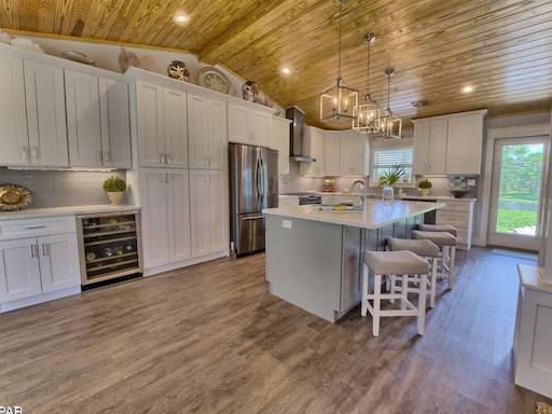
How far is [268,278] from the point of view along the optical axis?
2708mm

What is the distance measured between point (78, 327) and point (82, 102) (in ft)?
7.82

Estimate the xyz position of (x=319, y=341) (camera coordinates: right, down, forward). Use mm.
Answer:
(352, 1047, 1905)

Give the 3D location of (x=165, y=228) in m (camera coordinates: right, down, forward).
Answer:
(-1.45, 0.27, 3.32)

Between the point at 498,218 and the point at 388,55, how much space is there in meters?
3.85

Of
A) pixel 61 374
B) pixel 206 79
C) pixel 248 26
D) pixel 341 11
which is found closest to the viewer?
pixel 61 374

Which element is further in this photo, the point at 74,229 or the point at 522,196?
the point at 522,196

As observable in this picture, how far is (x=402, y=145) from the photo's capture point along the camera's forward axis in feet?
17.8

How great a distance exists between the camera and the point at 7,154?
2.54m

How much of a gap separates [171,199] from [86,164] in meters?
0.99

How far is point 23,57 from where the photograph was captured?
254 cm

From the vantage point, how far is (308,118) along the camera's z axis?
5.84 metres

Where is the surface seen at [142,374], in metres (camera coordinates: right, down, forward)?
(-0.85, 1.08, 1.65)

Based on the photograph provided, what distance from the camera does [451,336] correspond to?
191 cm

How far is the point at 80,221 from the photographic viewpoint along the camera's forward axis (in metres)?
2.77

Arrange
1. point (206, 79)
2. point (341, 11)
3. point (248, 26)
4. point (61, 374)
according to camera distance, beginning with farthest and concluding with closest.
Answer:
point (206, 79) > point (248, 26) > point (341, 11) > point (61, 374)

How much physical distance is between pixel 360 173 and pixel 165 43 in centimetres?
467

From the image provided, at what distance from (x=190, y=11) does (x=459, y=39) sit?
126 inches

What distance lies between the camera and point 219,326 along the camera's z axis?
2.14 m

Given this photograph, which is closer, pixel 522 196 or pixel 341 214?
pixel 341 214

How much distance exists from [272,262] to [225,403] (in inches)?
54.0

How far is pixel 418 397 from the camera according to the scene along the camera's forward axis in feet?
4.54
